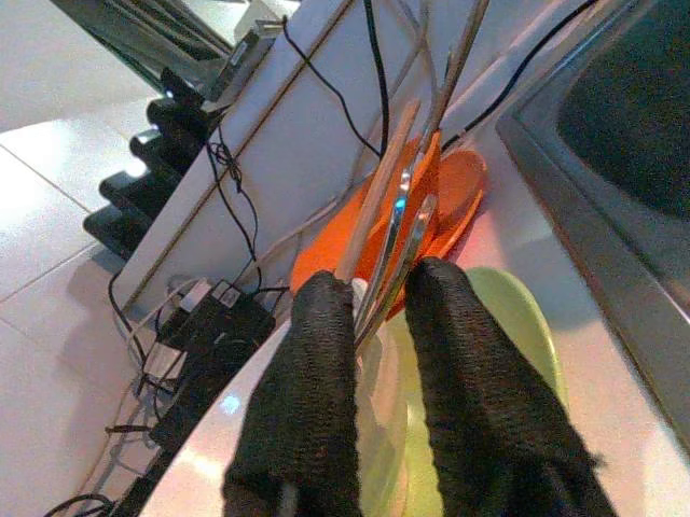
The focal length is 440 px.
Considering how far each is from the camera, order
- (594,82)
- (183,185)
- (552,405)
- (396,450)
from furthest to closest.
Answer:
(183,185)
(594,82)
(396,450)
(552,405)

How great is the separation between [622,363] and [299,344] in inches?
4.54

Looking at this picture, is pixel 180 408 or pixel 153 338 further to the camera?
pixel 153 338

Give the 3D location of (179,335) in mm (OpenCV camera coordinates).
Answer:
(-230, 100, 577)

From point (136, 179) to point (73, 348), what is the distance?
271 millimetres

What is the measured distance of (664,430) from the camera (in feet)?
0.365

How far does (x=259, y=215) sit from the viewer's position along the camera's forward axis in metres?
0.585

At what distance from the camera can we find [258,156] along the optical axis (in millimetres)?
541

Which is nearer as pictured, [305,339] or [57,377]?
[305,339]

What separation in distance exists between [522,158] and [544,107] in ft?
0.248

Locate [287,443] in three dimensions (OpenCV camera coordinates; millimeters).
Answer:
(-8, 24, 58)

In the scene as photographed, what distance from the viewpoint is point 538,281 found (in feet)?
0.665

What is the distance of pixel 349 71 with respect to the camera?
18.47 inches

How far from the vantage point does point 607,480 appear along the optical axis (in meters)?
0.115

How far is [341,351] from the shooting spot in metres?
0.070

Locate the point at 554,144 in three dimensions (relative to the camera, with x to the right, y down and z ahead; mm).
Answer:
(141, -81, 298)

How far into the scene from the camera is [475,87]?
0.466 meters

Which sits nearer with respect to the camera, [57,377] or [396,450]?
[396,450]

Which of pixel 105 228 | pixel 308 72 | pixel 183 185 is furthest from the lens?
pixel 105 228

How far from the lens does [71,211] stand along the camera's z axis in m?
0.772

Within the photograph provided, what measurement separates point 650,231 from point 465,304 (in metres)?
0.133

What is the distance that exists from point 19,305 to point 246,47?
50.8cm

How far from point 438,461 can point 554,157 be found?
26.2 cm
